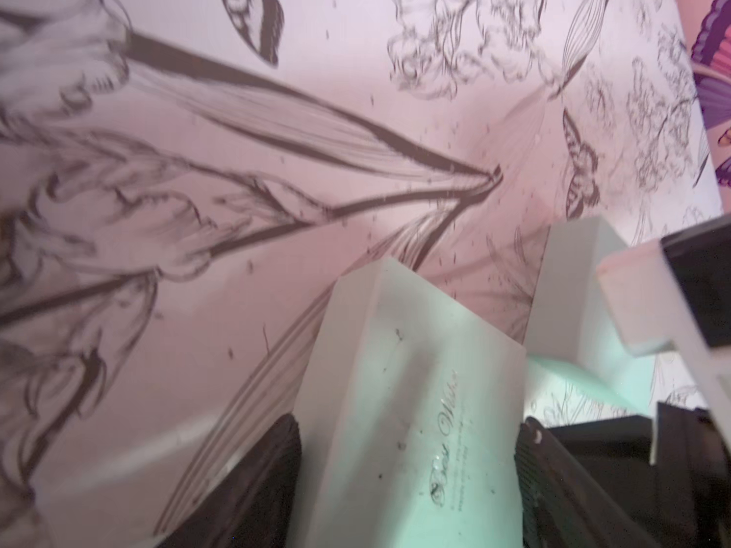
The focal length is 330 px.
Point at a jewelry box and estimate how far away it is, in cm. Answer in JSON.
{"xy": [415, 407], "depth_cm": 10.7}
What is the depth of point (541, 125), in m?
0.248
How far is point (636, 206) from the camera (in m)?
0.324
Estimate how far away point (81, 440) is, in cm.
9.9
